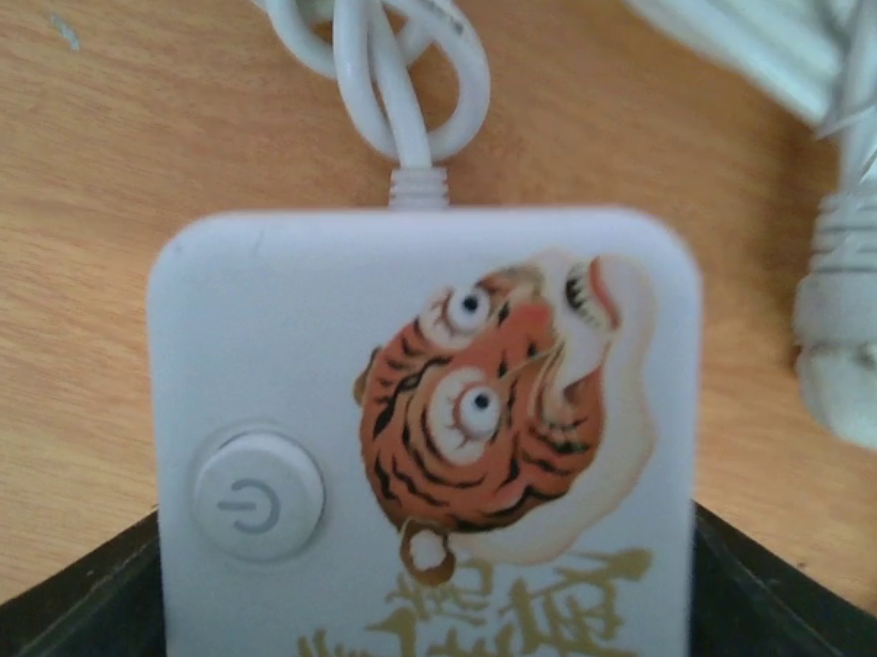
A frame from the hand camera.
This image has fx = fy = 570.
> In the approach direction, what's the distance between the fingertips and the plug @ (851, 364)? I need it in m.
Roughly 0.029 m
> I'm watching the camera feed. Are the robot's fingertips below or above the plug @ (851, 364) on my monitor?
Below
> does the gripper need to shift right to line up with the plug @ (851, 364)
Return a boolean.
True
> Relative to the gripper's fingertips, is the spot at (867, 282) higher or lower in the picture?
Higher
